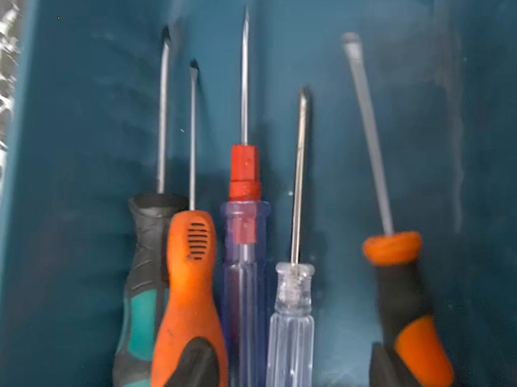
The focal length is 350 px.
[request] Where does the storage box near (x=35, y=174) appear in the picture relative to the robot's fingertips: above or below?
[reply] Above.
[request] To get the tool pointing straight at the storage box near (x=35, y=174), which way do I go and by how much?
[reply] 0.094 meters to the left, 0.029 meters up.
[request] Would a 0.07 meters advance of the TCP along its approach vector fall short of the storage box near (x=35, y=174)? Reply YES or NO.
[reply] NO.
